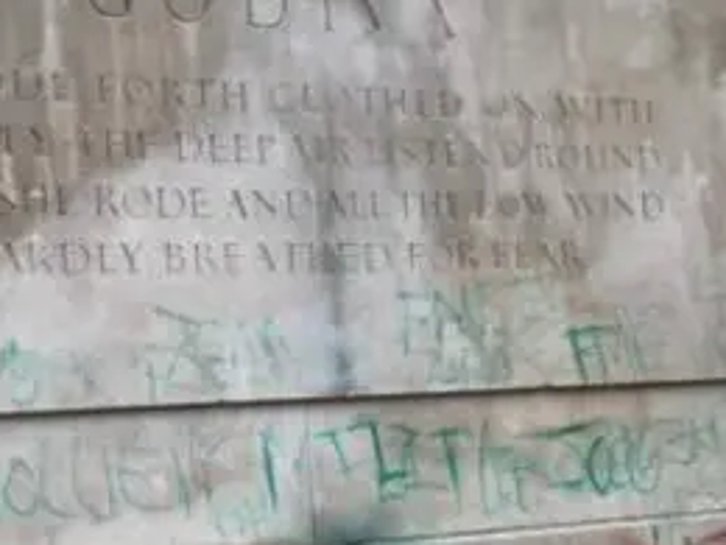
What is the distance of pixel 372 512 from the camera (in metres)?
4.02

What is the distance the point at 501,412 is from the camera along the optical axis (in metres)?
4.27

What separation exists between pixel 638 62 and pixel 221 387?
1.72 meters

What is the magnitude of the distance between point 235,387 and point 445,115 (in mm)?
1033

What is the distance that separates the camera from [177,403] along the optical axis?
384 cm

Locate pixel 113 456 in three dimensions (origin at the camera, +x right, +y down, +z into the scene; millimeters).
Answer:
(-625, 461, 3752)

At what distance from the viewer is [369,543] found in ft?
13.0

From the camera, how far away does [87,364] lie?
376cm

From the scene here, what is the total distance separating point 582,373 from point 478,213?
55cm

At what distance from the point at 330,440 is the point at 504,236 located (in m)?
0.82

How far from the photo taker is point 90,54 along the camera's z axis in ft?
12.8

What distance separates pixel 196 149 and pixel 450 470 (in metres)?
1.11

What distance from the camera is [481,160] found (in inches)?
173

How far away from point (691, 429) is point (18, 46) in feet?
7.34

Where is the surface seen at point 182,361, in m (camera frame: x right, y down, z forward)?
(-0.46, 0.23, 3.86)

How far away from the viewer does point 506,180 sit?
174 inches

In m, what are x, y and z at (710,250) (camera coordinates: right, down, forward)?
(1.06, -0.07, 4.70)

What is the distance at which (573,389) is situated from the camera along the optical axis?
4393 millimetres
